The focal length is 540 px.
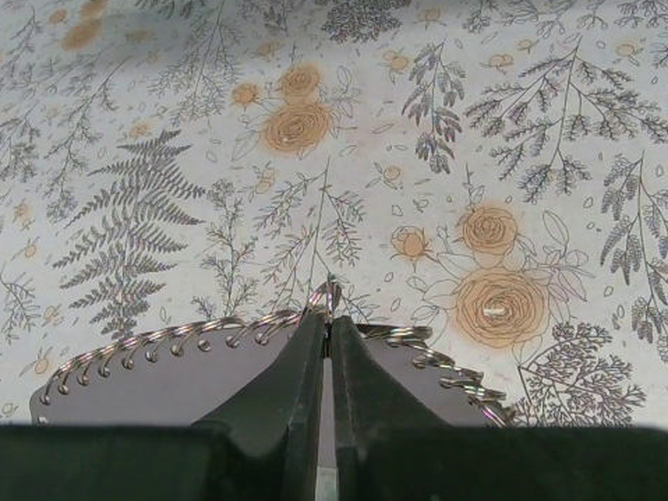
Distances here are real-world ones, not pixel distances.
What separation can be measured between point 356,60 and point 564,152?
0.15 metres

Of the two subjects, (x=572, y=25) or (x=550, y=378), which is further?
(x=572, y=25)

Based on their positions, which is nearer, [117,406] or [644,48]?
[117,406]

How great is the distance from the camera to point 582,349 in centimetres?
22.2

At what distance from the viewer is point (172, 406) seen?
0.584 feet

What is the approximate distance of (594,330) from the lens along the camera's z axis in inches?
8.85

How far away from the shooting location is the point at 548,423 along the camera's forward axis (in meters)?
0.21

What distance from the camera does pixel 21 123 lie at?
1.401 feet

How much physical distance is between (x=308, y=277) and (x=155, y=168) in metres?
0.14

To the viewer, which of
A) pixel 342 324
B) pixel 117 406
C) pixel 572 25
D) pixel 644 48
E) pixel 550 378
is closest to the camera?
pixel 342 324

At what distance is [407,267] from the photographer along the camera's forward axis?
0.27 meters

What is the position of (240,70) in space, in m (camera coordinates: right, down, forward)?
(-0.066, -0.127, 0.385)

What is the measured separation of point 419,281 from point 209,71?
23.6cm

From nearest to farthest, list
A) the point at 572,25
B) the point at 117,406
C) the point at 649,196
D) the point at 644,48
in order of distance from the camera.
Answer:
the point at 117,406
the point at 649,196
the point at 644,48
the point at 572,25

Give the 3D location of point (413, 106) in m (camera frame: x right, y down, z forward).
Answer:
(0.047, -0.085, 0.320)

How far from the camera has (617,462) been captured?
0.108 ft

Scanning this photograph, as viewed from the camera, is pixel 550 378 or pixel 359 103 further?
pixel 359 103

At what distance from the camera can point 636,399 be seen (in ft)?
0.68

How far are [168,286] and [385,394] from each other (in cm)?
23.3

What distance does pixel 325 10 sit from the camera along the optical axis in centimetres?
39.5

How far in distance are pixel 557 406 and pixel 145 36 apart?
0.41 m

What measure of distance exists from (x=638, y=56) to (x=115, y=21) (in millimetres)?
408

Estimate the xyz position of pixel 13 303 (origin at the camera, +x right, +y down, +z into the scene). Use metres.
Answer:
(-0.194, 0.032, 0.327)
